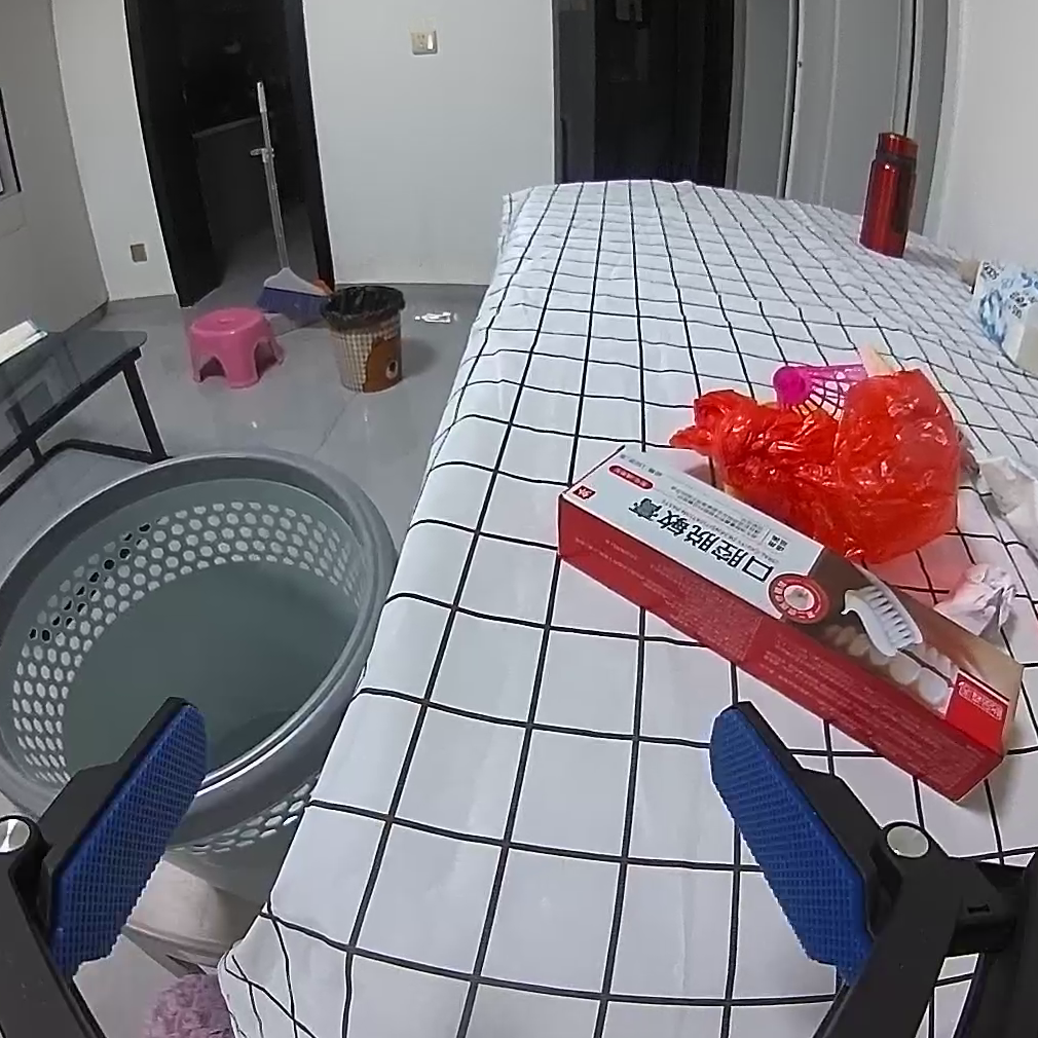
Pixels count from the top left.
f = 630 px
1. Would you say the pink stool or the grey perforated laundry basket is farther from the camera?
The pink stool
2. Check which of the toothpaste box and the small waste bin at [365, 316] is farther from the camera.
The small waste bin
3. Across, is the small waste bin at [365, 316] bigger than 400 millimeters? Write 1 for yes and 0 for no.
0
